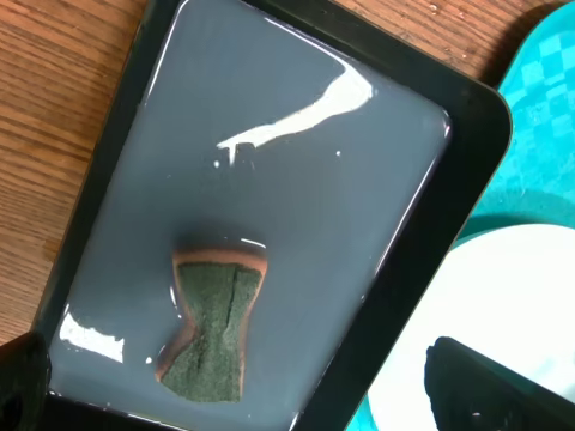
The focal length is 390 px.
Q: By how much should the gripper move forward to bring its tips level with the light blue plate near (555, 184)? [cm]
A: 16.2 cm
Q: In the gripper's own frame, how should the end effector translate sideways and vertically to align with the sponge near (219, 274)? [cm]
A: 1.0 cm left and 4.7 cm down
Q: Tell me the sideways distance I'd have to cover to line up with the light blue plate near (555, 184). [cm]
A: 20.5 cm right
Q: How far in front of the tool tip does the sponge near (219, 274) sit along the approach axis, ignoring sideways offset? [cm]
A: 10.2 cm
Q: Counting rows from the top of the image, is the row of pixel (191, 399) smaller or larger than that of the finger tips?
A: larger
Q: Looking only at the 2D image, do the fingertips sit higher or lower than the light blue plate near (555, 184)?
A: lower
